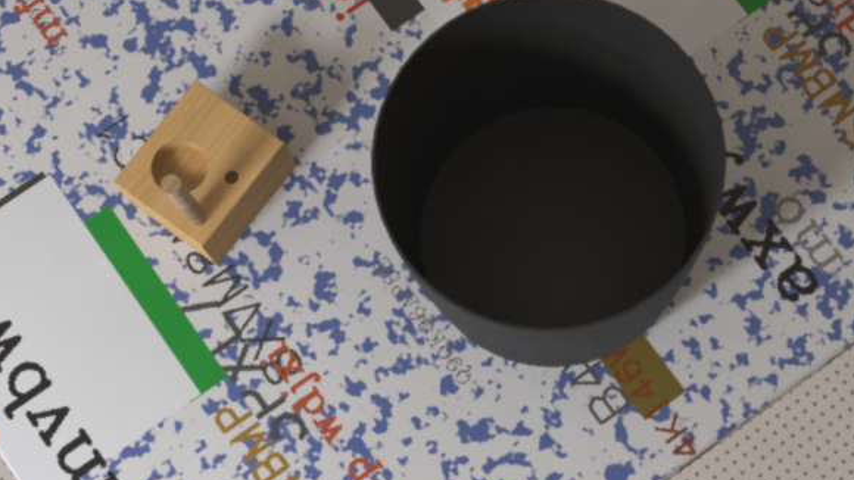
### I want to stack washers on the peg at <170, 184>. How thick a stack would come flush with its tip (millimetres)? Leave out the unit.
59

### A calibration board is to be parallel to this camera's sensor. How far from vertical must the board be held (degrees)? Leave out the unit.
74

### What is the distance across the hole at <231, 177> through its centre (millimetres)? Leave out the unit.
7

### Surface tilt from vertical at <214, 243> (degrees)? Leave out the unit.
1

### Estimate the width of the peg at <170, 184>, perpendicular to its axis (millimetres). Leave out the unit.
10

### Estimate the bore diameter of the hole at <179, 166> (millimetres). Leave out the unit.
29

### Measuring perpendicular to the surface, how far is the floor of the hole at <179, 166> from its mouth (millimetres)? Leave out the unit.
12

